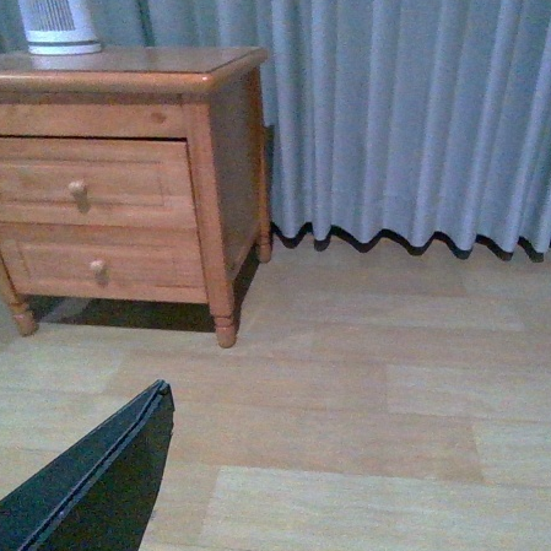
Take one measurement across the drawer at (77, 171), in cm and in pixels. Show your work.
Real span: about 13.9 cm
Endpoints: (76, 224), (78, 139)
Apparent span = sqrt((78 - 76)^2 + (224 - 139)^2) = 85 px
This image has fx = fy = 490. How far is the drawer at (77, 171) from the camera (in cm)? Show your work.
Distance = focal length * real span / apparent span = 490 * 13.9 / 85 = 80.1 cm
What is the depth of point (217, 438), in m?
0.784
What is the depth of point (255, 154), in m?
1.060
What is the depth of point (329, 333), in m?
1.028
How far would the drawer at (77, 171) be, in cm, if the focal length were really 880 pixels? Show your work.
Distance = focal length * real span / apparent span = 880 * 13.9 / 85 = 143.9 cm
